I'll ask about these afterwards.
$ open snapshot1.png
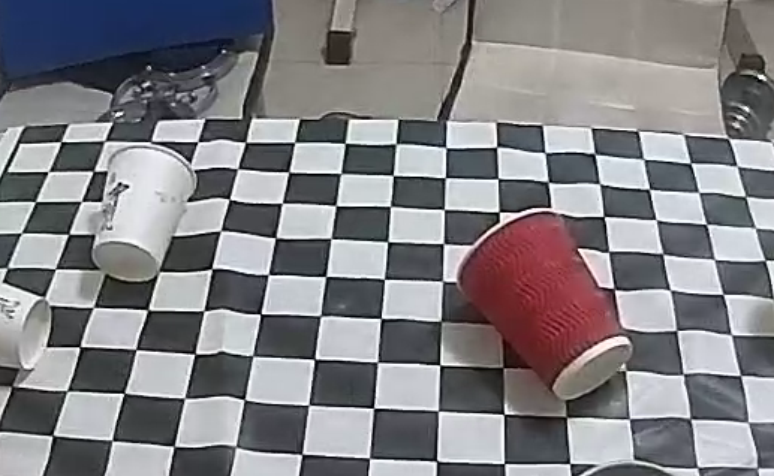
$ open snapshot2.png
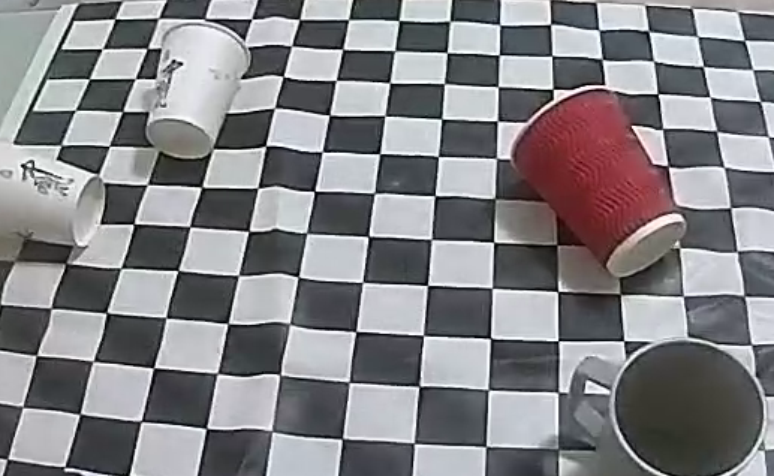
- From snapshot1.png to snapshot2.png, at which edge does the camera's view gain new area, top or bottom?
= bottom
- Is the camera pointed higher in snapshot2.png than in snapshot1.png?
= no
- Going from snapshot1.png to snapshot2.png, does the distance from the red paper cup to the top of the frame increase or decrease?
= decrease
